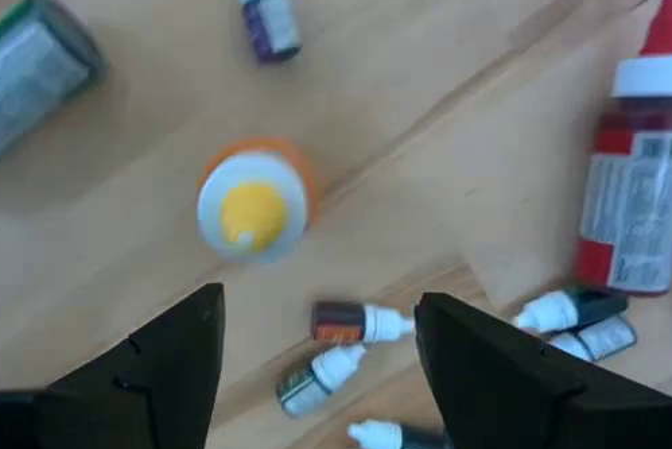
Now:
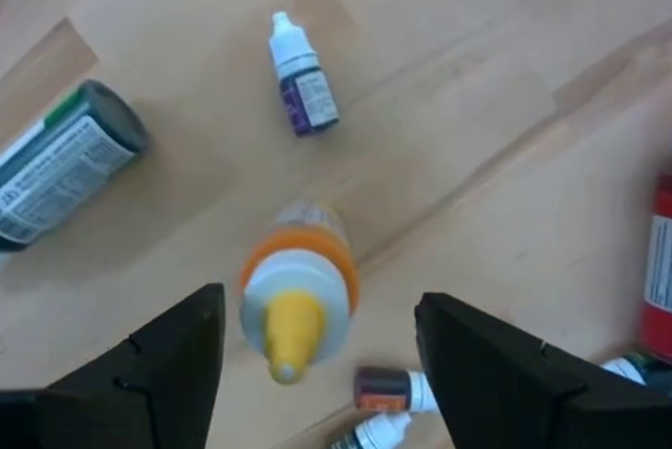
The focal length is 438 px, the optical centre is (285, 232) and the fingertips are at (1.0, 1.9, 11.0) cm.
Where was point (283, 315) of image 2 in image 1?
[241, 205]
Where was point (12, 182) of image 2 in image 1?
out of view
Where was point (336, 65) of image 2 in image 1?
out of view
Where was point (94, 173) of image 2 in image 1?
[45, 91]
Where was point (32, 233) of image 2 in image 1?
out of view
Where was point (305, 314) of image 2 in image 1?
[264, 209]
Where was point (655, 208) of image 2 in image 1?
[594, 147]
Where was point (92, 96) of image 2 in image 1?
[42, 7]
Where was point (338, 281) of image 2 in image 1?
[302, 190]
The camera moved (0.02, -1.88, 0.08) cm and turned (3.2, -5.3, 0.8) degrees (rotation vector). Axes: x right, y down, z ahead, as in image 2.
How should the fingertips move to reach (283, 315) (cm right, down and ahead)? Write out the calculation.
Match in image 1: (241, 205)
Lens distortion: small
With the camera's turn undone = (241, 205) rotated by (-3.2, 5.3, -0.8) degrees = (282, 230)
Shift in y = 230 − 315 = -85 px
Pixels from centre = 230 − 232 = -2 px
Depth = (focal length × move down − pixels from centre × move ahead) / shift = (438 × (-1.88) − (-2) × 0.08) / (-85) = (-823.44 − (-0.16)) / (-85) = -823.28 / (-85) = 9.7 cm
Right of the camera = (x − centre x) × depth / focal length = (283 − 285) × 9.7 / 438 = 0.0 cm
Down from the camera = (y − centre y) × depth / focal length = (315 − 232) × 9.7 / 438 = 1.8 cm
Offset = (right, down, depth) − fingertips = (0.0, 1.8, 9.7) − (1.0, 1.9, 11.0) = (-1.0, -0.1, -1.3) cm
Would the fingertips close on that exact spot? yes
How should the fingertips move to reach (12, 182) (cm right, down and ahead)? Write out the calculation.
Match in image 1: out of view, so can't triangulate
Depth by eye ≈ 16.6 cm
Right of the camera = (x − centre x) × depth / focal length = (12 − 285) × 16.6 / 438 = -10.3 cm
Down from the camera = (y − centre y) × depth / focal length = (182 − 232) × 16.6 / 438 = -1.9 cm
Offset = (right, down, depth) − fingertips = (-10.3, -1.9, 16.6) − (1.0, 1.9, 11.0) = (-11.3, -3.8, 5.6) cm
Would the fingertips close on that exact spot? no
